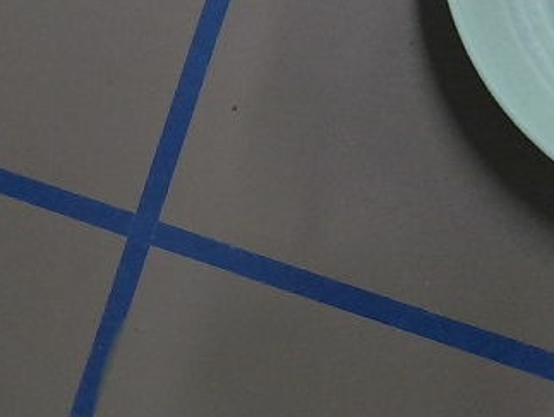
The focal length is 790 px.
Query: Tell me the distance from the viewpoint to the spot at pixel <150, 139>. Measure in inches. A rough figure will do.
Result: approximately 13 inches
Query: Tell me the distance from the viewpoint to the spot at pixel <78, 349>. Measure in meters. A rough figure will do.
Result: approximately 0.33 meters
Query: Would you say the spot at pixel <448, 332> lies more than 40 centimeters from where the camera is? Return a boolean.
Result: false
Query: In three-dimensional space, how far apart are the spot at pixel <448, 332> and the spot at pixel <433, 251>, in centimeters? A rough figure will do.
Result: approximately 3 centimeters
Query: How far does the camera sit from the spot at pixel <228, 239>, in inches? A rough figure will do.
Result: approximately 12 inches
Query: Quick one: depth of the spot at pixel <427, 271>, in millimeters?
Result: approximately 300 millimeters
